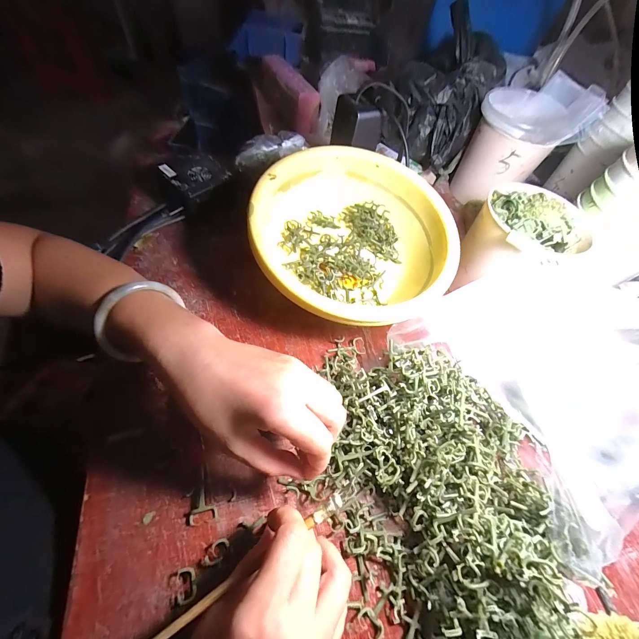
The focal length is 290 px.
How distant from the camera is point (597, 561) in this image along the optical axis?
206 mm

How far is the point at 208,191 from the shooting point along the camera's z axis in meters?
0.377

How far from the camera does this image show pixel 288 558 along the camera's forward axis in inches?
6.81

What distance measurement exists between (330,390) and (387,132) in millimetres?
502

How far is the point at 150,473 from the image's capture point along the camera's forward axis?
250mm

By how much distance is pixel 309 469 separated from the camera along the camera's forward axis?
0.208 m

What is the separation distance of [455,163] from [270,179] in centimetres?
36.3

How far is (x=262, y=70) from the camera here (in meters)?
0.702

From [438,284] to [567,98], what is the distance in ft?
1.260

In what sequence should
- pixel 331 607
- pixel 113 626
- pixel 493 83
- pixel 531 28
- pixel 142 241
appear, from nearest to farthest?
pixel 331 607, pixel 113 626, pixel 142 241, pixel 493 83, pixel 531 28

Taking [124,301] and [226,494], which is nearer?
[124,301]

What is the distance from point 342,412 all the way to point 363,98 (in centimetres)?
38.9

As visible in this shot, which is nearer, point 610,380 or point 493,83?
point 610,380

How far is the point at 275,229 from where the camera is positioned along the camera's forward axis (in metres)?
0.363

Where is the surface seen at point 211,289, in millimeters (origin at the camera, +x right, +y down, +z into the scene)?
(-131, -37, 352)

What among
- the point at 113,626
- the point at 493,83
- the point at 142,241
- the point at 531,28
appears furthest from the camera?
the point at 531,28

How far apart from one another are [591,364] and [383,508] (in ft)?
0.818

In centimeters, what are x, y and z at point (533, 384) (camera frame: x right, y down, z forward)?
(23.0, 7.0, 31.4)

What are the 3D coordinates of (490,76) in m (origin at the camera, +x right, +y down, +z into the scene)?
(0.253, -0.361, 0.432)

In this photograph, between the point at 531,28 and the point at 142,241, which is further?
the point at 531,28

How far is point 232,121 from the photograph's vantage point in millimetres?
973

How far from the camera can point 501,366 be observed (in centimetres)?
32.6

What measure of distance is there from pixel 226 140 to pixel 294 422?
1.187m
